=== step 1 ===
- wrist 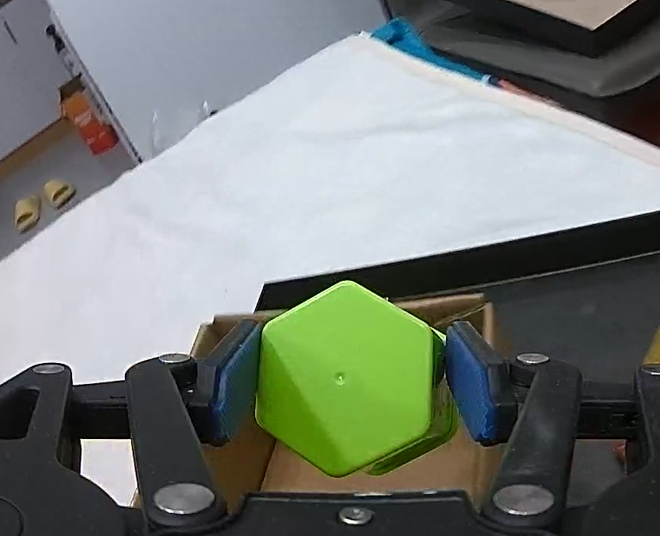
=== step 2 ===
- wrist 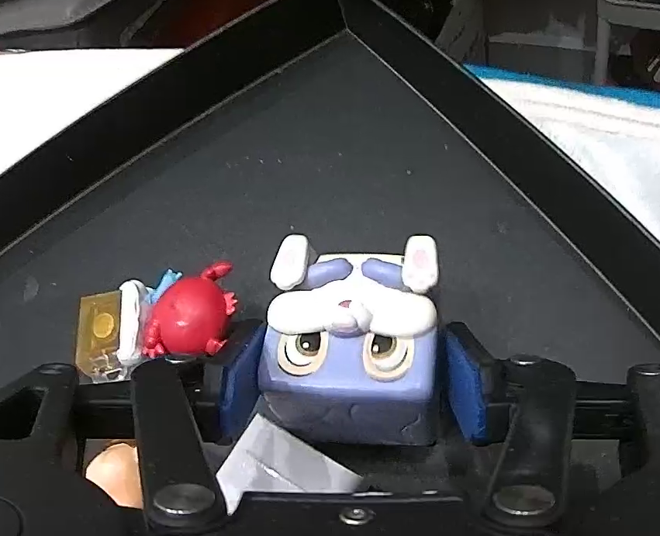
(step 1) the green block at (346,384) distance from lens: 124 millimetres
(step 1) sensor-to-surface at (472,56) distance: 666 millimetres
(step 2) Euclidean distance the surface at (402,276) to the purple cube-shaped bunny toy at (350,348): 21 millimetres
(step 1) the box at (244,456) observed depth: 311 millimetres
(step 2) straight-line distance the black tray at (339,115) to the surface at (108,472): 157 millimetres
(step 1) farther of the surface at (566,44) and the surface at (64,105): The surface at (64,105)
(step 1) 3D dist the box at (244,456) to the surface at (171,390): 241 millimetres
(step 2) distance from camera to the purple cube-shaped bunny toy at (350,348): 127 millimetres
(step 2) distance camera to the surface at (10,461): 62 millimetres
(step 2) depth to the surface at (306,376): 125 millimetres
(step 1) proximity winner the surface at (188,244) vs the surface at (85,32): The surface at (188,244)
